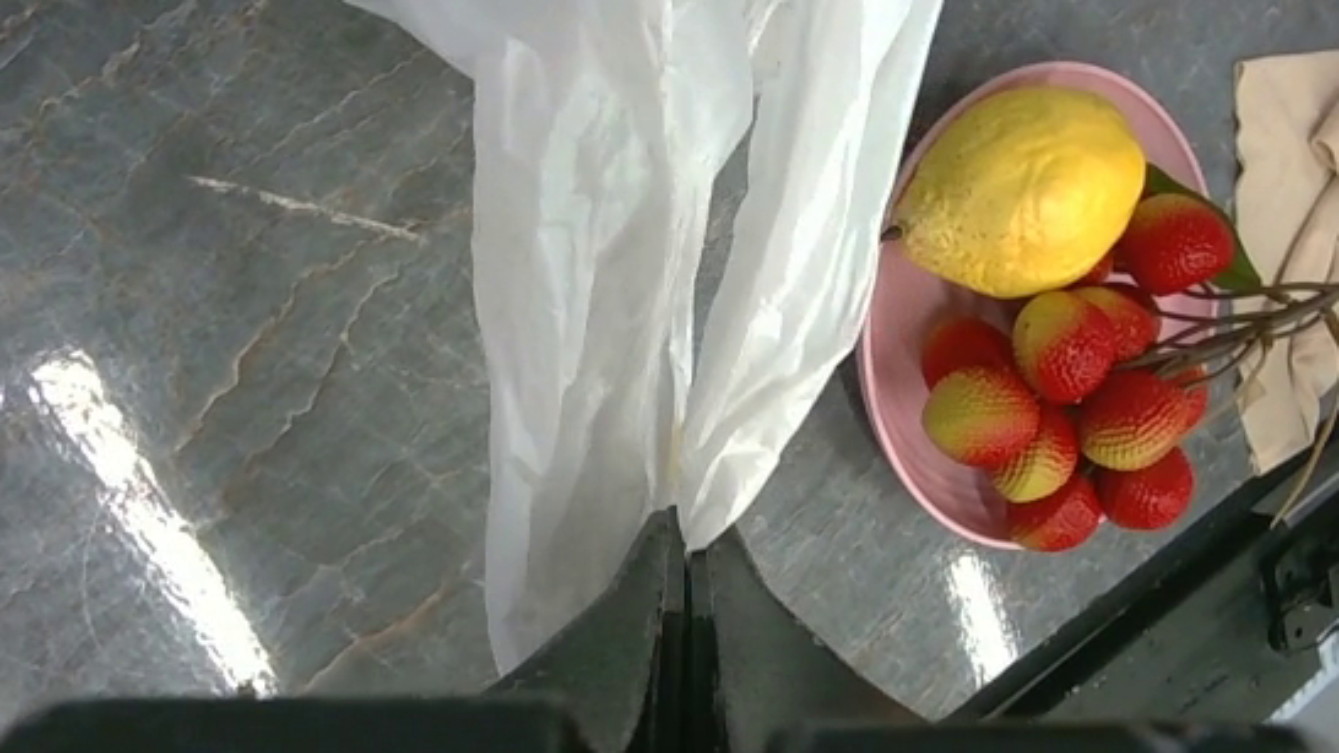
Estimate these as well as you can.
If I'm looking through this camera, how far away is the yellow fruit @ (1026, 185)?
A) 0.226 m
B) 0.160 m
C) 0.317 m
C) 0.317 m

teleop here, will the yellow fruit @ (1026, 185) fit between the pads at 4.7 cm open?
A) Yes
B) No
B) No

